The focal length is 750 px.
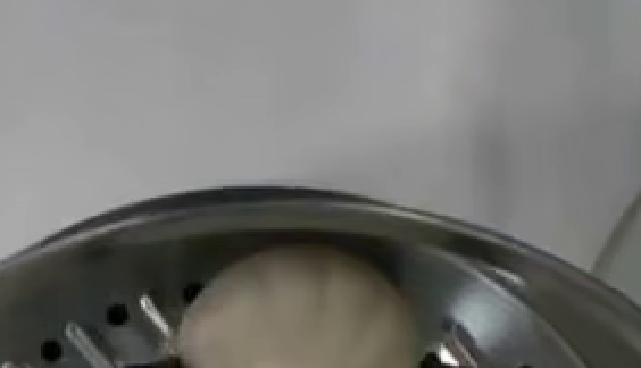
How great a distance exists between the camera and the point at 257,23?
1.243 ft

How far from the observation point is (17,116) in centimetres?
35.6

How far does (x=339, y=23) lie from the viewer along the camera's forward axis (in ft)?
1.270

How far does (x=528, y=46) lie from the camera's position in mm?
406

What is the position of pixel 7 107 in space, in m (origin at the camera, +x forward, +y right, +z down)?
(0.355, -0.154, -0.037)

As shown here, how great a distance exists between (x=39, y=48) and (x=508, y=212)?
25.5 centimetres

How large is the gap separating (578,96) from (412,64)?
93mm

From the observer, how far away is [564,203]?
0.409 m

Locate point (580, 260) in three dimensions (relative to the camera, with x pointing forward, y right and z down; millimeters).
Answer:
(411, 139, 41)

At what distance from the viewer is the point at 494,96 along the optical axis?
1.320 feet

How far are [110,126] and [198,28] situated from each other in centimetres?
6.6

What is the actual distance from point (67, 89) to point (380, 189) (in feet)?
0.546

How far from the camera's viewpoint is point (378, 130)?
0.390 m

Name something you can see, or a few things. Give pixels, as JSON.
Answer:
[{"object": "cream-white baozi", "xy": [296, 348]}]

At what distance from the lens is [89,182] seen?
363 millimetres
